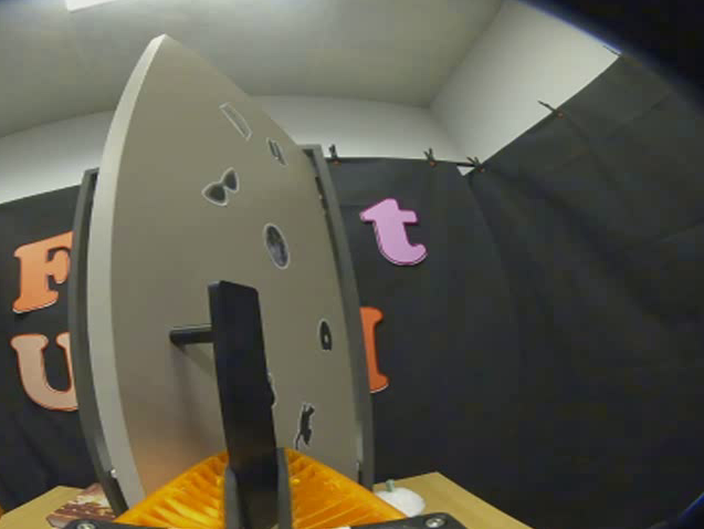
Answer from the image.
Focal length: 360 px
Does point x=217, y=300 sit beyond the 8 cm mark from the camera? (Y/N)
N
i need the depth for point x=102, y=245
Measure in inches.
2.2 in
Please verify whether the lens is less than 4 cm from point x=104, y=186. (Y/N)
N
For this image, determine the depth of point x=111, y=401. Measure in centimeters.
4.6 cm
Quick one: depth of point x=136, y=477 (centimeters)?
4.3 cm
